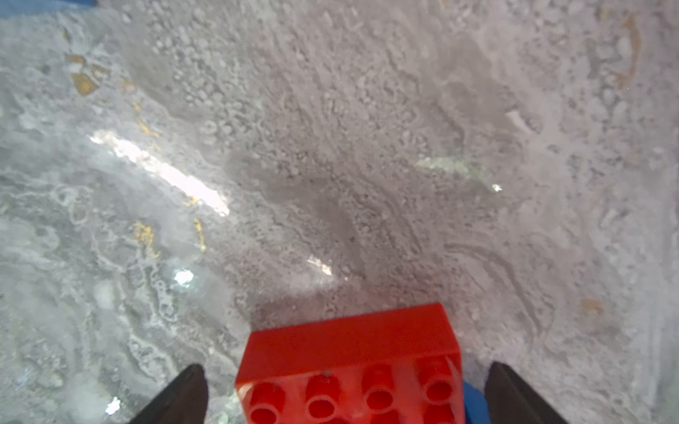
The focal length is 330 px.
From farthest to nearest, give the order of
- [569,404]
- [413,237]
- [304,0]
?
[569,404]
[413,237]
[304,0]

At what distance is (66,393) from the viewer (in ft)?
0.400

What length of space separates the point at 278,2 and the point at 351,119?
0.031 meters

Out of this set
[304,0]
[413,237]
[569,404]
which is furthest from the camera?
[569,404]

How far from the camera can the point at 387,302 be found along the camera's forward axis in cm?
10.8

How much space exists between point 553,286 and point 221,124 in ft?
0.365

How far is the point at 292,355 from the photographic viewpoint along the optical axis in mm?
100

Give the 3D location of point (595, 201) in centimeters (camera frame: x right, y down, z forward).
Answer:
(7.5, -0.3, 9.6)

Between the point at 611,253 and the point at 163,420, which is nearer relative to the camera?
the point at 163,420

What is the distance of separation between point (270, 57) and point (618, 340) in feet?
0.465

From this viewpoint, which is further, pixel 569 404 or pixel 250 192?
pixel 569 404

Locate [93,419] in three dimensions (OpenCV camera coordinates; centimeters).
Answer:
(-9.1, 7.1, 12.7)

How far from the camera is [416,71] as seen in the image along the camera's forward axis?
82mm

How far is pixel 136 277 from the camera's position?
10.4cm

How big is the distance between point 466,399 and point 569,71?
0.099m

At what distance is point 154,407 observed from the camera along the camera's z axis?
0.080m

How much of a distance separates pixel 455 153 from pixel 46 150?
0.362 feet

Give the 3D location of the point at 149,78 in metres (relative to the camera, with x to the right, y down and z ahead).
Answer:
(-0.048, -0.032, 0.082)

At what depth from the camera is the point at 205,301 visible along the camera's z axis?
0.108m

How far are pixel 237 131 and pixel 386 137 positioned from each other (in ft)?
0.130

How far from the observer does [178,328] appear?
0.366ft

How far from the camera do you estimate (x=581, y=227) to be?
0.099 metres
